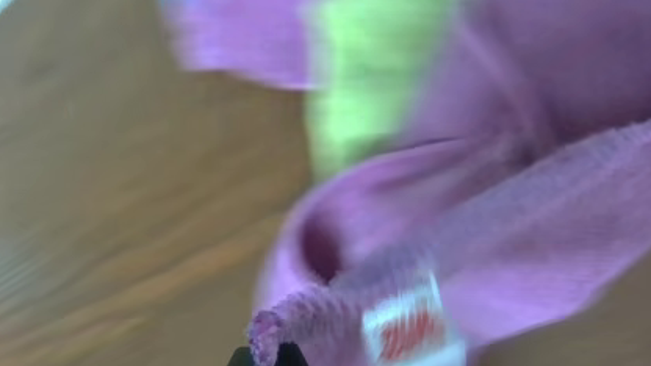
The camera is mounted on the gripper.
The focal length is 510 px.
Q: For the log: distance between point (x=157, y=174) and point (x=335, y=127)? (in inches) Answer in a sentence.
A: The direct distance between point (x=157, y=174) and point (x=335, y=127) works out to 5.8 in.
Q: Measured from the camera, is point (x=193, y=312) farther than point (x=335, y=127)? Answer yes or no.
A: yes
Q: Straight-line distance, point (x=193, y=312) to point (x=60, y=77)? (in inches) Answer in a sentence.
A: A string stretched from point (x=193, y=312) to point (x=60, y=77) would measure 9.8 in.
Q: Note to self: check how much farther point (x=157, y=174) is from the camera than point (x=299, y=47). (in inches) Tell me briefly.
A: The range offset of point (x=157, y=174) beyond point (x=299, y=47) is 2.1 in.
Q: distance camera point (x=335, y=24)
(in inches) Answer in a sentence.
A: The distance from the camera to point (x=335, y=24) comes out to 10.9 in.
Q: Between point (x=579, y=74) and point (x=60, y=77), which is further from where the shot was taken? Answer in a sentence.
A: Comparing point (x=579, y=74) and point (x=60, y=77), the more distant object is point (x=60, y=77).
